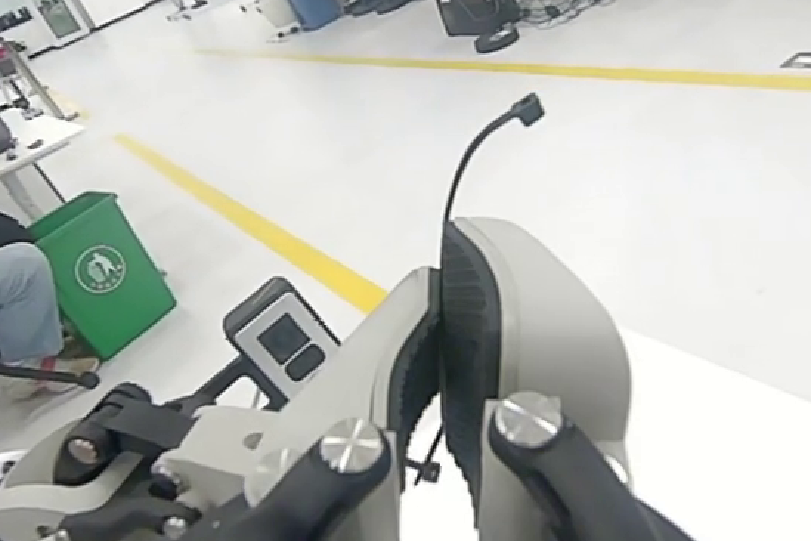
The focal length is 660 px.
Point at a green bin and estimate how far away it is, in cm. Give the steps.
Pixel: (115, 293)
Endpoints: (61, 207), (137, 336)
Apparent size = sqrt((137 - 61)**2 + (336 - 207)**2) = 150 px
Real size ~ 49.1 cm
Depth = focal length * real size / apparent size = 660 * 49.1 / 150 = 216.0 cm
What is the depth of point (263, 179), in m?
3.116
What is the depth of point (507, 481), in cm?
8.7
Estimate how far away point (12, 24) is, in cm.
609.9
